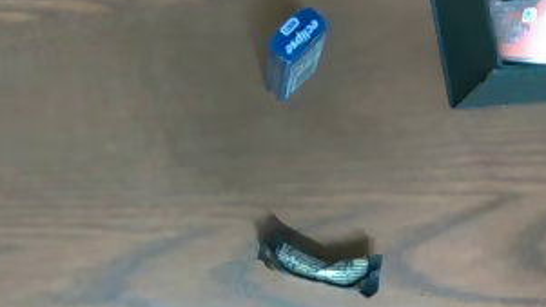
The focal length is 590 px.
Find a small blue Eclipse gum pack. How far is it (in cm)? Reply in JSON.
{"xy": [300, 37], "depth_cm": 37.3}
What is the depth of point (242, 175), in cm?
43.2
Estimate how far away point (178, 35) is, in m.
0.463
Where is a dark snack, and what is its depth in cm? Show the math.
Position in the image: (340, 264)
Endpoints: (260, 236), (380, 271)
Size in the image = sqrt((380 - 260)^2 + (271 - 236)^2) = 125 px
Real size: about 8.5 cm
Depth = focal length * real size / size in the image = 590 * 8.5 / 125 = 40.1 cm
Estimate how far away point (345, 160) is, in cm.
43.1
